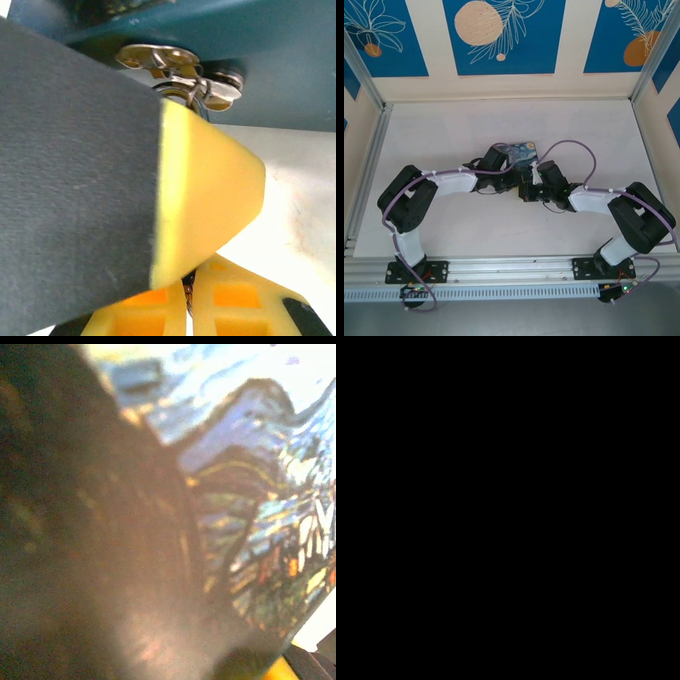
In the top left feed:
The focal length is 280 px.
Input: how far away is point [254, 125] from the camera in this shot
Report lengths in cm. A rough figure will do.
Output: around 12cm
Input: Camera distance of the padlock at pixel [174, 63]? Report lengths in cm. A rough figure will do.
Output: around 7cm
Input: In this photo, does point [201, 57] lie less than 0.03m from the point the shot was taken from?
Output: no
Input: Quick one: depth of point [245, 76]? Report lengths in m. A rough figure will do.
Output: around 0.07m
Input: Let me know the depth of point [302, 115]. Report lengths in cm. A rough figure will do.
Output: around 9cm
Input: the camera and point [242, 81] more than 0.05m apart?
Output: yes
